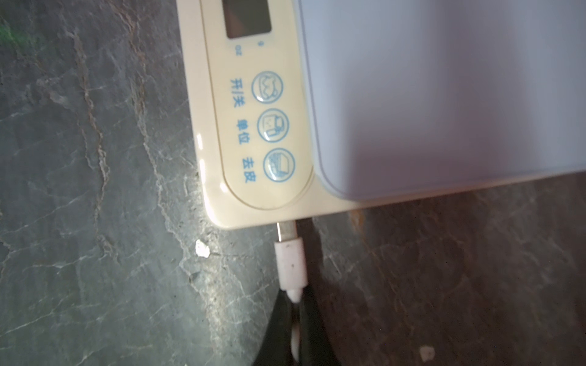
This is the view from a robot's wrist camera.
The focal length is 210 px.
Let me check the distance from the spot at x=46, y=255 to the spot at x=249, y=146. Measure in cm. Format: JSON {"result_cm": 11.9}
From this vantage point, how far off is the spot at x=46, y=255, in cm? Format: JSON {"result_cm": 10.3}
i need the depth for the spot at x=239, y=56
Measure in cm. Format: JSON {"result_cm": 8.2}
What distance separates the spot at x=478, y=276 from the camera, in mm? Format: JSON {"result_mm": 97}
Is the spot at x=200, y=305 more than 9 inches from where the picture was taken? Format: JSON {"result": false}
